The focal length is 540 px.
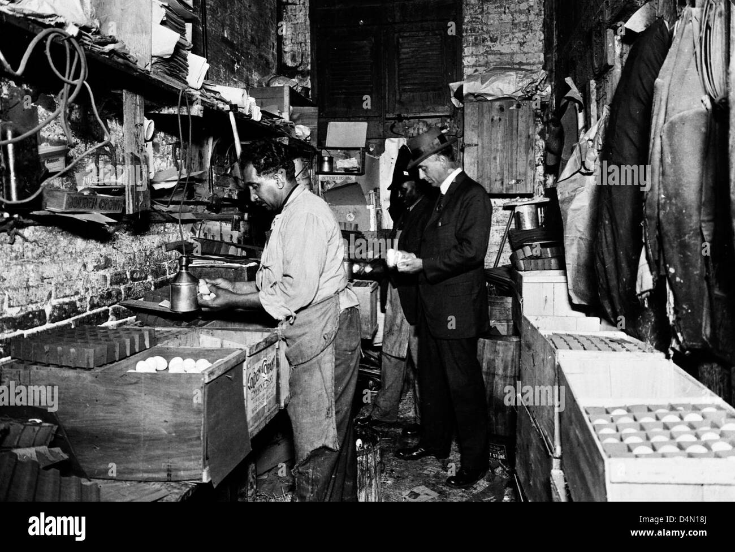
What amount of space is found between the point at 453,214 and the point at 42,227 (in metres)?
2.43

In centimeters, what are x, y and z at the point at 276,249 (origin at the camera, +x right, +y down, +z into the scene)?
(-47, -14, 277)

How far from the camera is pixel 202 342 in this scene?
281 centimetres

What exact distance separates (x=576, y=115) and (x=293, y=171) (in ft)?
8.78

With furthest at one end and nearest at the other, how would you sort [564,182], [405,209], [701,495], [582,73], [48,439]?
[405,209]
[582,73]
[564,182]
[48,439]
[701,495]

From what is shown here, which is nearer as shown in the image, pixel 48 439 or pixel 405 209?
pixel 48 439

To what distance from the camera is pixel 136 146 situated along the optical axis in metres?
2.81

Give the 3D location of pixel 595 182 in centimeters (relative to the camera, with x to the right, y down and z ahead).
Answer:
(139, -57, 330)

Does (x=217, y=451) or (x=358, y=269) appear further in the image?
(x=358, y=269)

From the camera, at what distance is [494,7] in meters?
5.78

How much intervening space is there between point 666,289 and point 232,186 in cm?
328

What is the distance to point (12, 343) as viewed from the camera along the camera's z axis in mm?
2129

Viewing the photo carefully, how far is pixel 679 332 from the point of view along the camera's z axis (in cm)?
229

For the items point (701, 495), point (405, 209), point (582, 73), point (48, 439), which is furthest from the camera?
point (405, 209)

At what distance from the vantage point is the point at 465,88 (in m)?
5.60

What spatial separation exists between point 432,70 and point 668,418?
5026 millimetres

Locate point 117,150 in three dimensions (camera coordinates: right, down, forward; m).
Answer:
(-1.36, -0.69, 2.94)

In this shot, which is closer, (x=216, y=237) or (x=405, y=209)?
(x=216, y=237)

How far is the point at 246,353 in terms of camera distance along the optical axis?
2.32 m

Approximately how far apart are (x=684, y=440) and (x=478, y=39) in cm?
528

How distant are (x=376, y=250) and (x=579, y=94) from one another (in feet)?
7.34

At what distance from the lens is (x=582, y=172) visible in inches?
133

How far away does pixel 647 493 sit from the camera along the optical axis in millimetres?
1363
